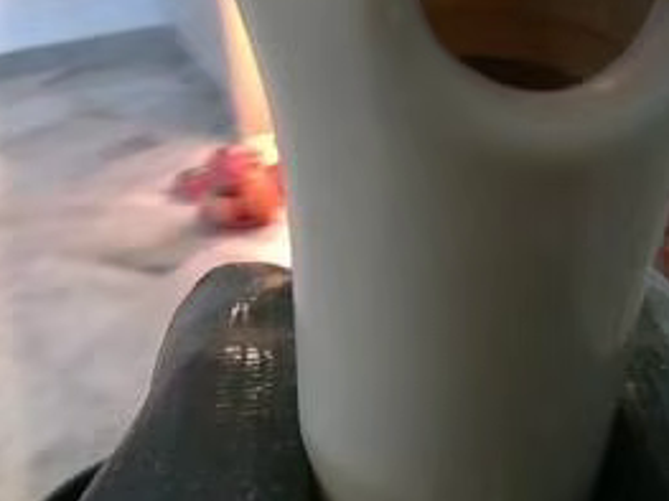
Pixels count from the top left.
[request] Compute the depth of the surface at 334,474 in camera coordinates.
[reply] 6.6 cm
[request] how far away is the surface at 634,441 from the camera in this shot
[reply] 7.1 cm
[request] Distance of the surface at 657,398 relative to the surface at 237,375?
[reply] 3.0 cm
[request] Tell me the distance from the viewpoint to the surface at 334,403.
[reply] 6.3 cm
